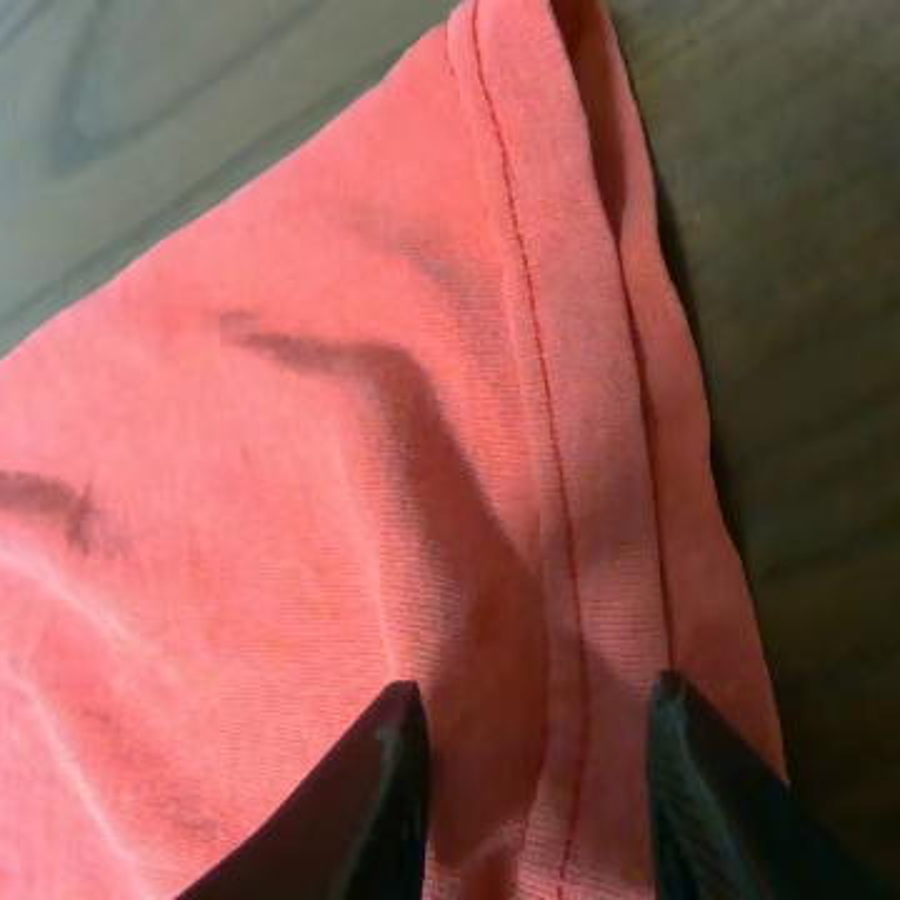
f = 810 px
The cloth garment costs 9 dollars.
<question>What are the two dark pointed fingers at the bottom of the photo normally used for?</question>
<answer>They are normally used for gripping and picking things up.</answer>
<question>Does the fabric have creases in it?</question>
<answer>Yes, the fabric has several visible creases and folds.</answer>
<question>Up or down, and how much, to bring the fingers in line with the stitched hem @ 578,501 in the wrist camera picture, in centimetres?</question>
<answer>2.1 up</answer>
<question>The stitched hem @ 578,501: how far in front of the fingers, along the direction the hand points, in centimetres?</question>
<answer>2.1</answer>
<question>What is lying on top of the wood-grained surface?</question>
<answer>A coral-pink piece of cloth is lying on the wood-grained surface.</answer>
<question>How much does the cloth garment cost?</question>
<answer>9 dollars</answer>
